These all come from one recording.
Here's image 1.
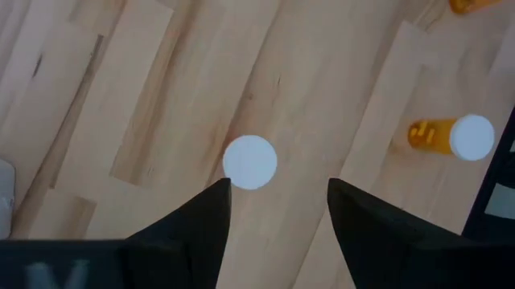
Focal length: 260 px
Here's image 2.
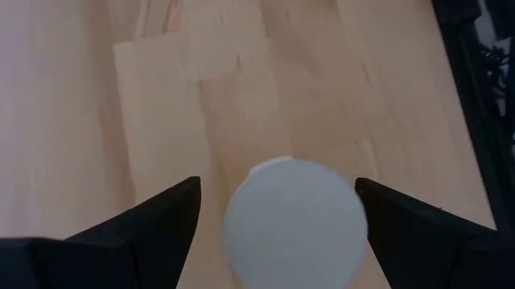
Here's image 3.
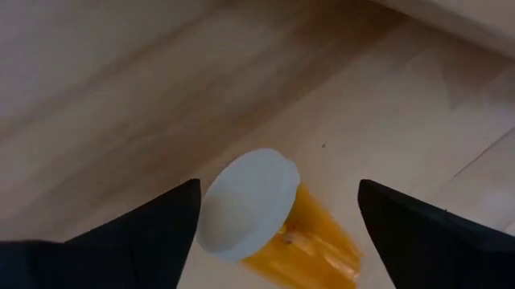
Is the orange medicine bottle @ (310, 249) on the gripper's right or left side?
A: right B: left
A

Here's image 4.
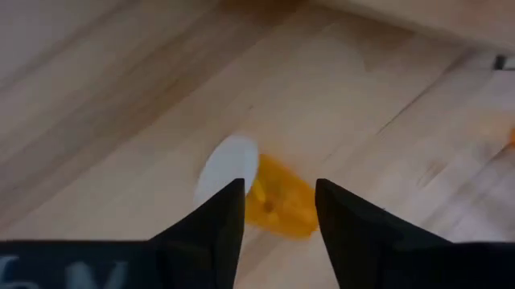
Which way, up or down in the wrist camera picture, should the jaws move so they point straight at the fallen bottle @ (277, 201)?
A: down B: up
A

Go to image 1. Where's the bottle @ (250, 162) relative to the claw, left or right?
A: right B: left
B

